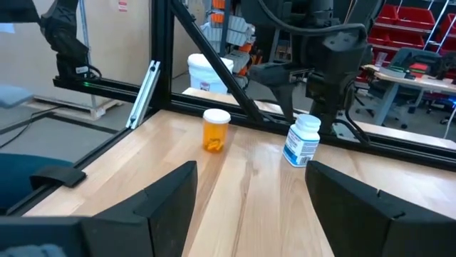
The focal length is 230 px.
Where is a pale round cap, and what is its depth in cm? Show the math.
Location: (217, 116)
Edge pixels: (203, 116), (230, 116)
Apparent span = 230 - 203 = 27 px
Real span ~ 4.6 cm
Depth = focal length * real span / apparent span = 230 * 4.6 / 27 = 39.2 cm
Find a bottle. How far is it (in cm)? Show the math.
Location: (303, 138)
Edge pixels: (294, 165), (311, 115)
Apparent span = sqrt((311 - 294)**2 + (165 - 115)**2) = 53 px
Real span ~ 9.1 cm
Depth = focal length * real span / apparent span = 230 * 9.1 / 53 = 39.5 cm
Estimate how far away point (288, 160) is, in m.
0.409
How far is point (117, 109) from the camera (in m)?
2.316
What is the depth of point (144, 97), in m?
0.459
